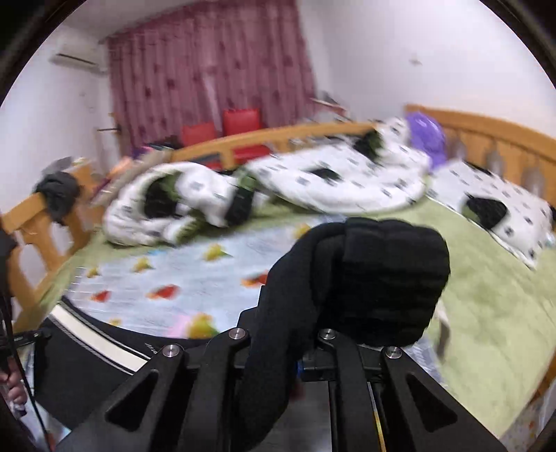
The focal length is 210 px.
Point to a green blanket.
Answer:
(487, 296)

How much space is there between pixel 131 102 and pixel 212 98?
0.991 m

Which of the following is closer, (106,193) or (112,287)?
(112,287)

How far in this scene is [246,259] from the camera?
0.516m

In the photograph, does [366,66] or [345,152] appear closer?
[345,152]

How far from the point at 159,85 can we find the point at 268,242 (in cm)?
236.3

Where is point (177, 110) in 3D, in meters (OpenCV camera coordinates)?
(-1.121, -1.367, 1.810)

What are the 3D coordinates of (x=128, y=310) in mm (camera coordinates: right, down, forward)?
(-367, 175, 394)

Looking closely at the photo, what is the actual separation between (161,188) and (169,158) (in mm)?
403

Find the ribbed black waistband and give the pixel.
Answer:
(382,278)

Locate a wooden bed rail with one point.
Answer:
(487, 132)

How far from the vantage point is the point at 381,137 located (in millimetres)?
809

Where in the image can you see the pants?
(97, 344)

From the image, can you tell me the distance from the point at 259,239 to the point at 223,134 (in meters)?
1.872

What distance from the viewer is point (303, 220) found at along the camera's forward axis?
0.610m

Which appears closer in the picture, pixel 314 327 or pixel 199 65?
pixel 314 327

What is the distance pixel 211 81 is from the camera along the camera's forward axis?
1.729 m

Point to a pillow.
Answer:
(504,216)

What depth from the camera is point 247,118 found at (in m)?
1.897

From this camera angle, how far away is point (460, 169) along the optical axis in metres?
0.710

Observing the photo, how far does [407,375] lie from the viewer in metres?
0.054

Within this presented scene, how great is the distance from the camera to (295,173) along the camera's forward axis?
708 mm
